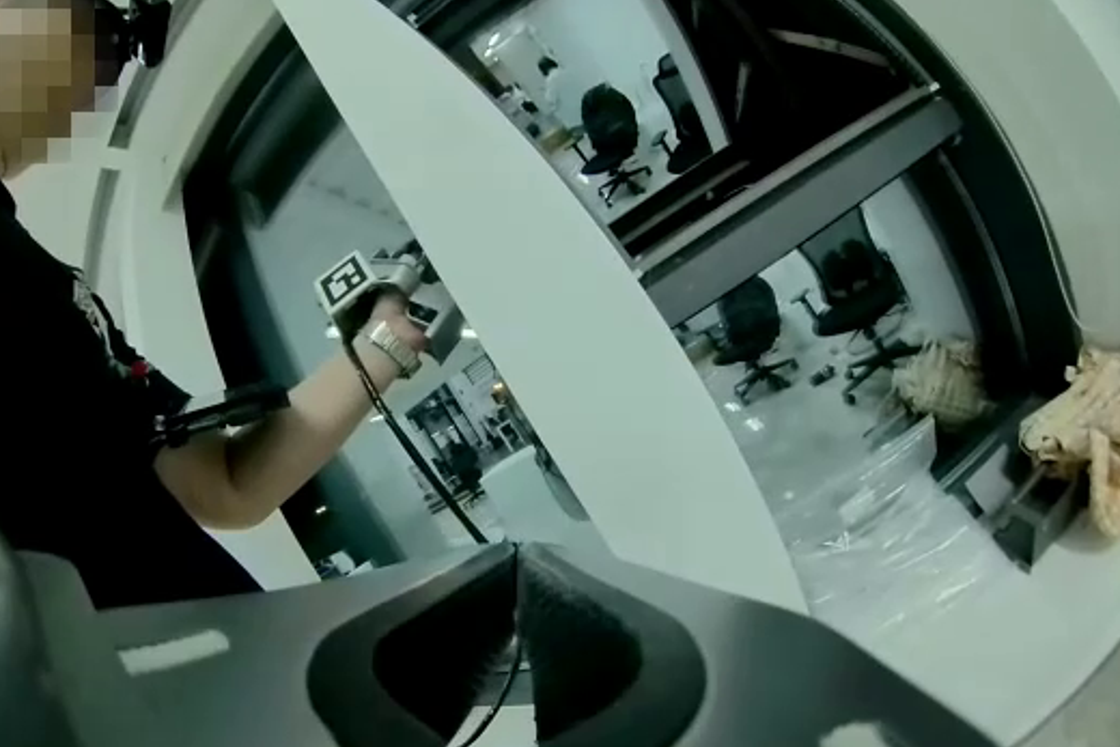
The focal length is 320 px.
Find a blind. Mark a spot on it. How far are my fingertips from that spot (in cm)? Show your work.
Where the fingertips would meet: pixel (505, 537), depth ≈ 10.7 cm
Blind: pixel (548, 298), depth ≈ 16.8 cm
Ahead = object depth - fingertip depth = 16.8 - 10.7 = 6.1 cm
Right of the fingertips ≈ 1.9 cm
Down from the fingertips ≈ -9.9 cm
Straight-line distance = sqrt(ahead^2 + right^2 + down^2) = sqrt(6.1^2 + 1.9^2 + (-9.9)^2) = 11.8 cm
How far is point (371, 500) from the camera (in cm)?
88.2
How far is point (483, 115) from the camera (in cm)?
16.4
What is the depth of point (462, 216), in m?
0.178
